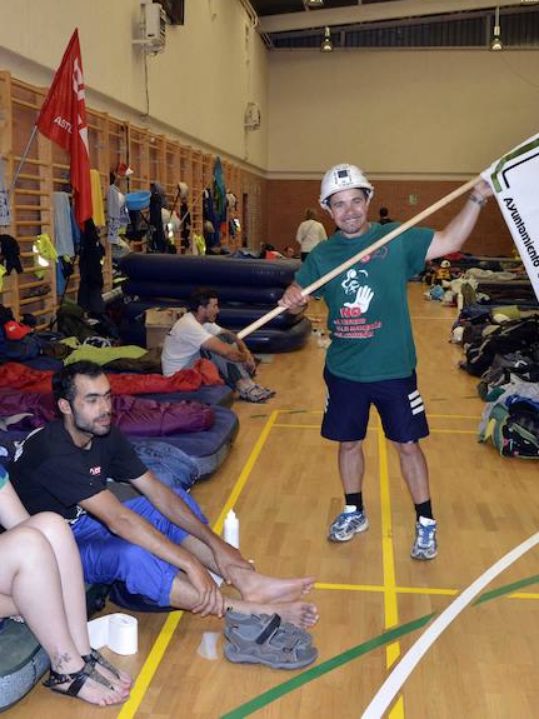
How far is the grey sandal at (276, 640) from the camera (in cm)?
340.2
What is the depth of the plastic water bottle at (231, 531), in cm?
430.9
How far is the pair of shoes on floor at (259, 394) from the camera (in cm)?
807.8
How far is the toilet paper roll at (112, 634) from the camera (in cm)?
346.5
